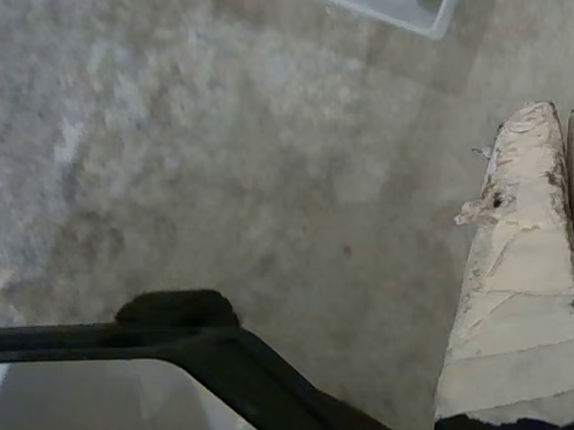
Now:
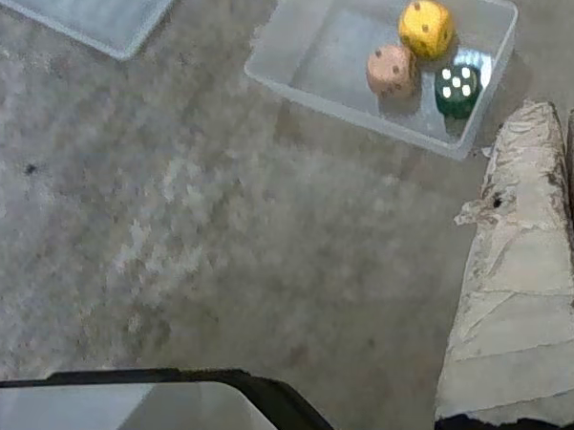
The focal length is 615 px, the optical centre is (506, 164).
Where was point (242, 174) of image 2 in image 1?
[179, 58]
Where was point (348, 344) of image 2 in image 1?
[321, 252]
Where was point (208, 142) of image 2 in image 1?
[134, 19]
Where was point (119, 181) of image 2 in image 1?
[36, 68]
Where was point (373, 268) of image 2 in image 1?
[343, 168]
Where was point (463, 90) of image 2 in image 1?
out of view
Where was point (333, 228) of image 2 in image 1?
[293, 123]
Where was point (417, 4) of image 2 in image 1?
out of view
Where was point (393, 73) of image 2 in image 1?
out of view
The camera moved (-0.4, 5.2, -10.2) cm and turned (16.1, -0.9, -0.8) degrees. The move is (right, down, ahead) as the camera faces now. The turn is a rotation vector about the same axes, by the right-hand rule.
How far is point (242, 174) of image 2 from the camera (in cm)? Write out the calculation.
Match in image 1: (179, 58)
Lens distortion: small
Without the rotation = (179, 58) rotated by (-16.1, 0.9, 0.8) degrees = (195, 228)
Parallax in y = 228 - 174 = 54 px
Pixels from centre = 228 - 164 = 64 px
Depth = (focal length · move down - pixels from centre · move ahead) / parallax = (615 · 5.2 - 64 · (-10.2)) / 54 = (3198 - (-652.8)) / 54 = 3850.8 / 54 = 71.3 cm
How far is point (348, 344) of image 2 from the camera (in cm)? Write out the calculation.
Match in image 1: (321, 252)
Lens distortion: small
Without the rotation = (321, 252) rotated by (-16.1, 0.9, 0.8) degrees = (314, 437)
Parallax in y = 437 - 344 = 93 px
Pixels from centre = 437 - 164 = 273 px
Depth = (focal length · move down - pixels from centre · move ahead) / parallax = (615 · 5.2 - 273 · (-10.2)) / 93 = (3198 - (-2784.6)) / 93 = 5982.6 / 93 = 64.3 cm
